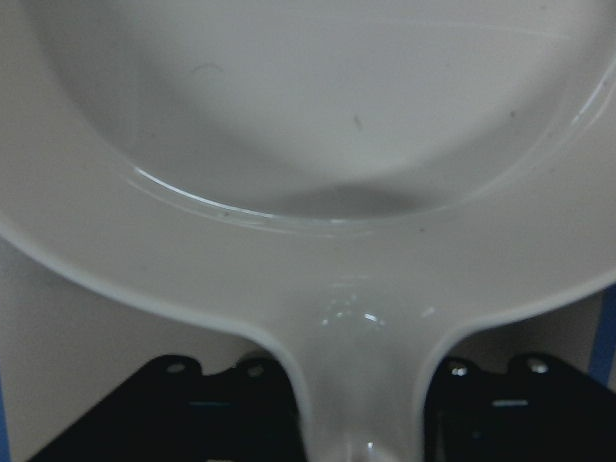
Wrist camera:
depth of the beige dustpan @ (315, 142)
Somewhere near 14.9 cm.
How far would I have to move to get from the surface at (552, 110) to the beige dustpan @ (315, 142) in a straight line?
The distance is about 7.9 cm.
Depth of the surface at (504, 136) from the viewer?
The camera is 15.2 cm from the surface at (504, 136).
How far off is the surface at (552, 110) from whoever took this picture?
Maybe 15.1 cm.
Find the distance between the surface at (273, 166) and the camera.
Close to 15.0 cm.
